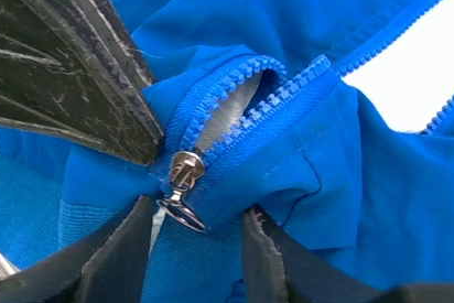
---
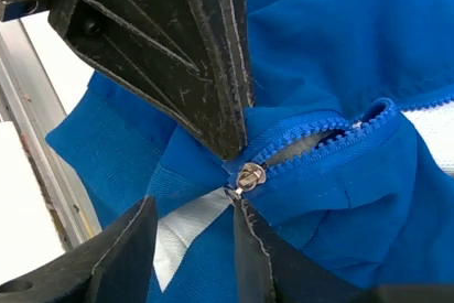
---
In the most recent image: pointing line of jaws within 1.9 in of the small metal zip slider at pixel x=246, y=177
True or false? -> true
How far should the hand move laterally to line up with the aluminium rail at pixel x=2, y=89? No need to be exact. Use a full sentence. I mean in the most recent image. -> Taken left-right from the claw, the aluminium rail at pixel x=2, y=89 is located 7 in to the left.
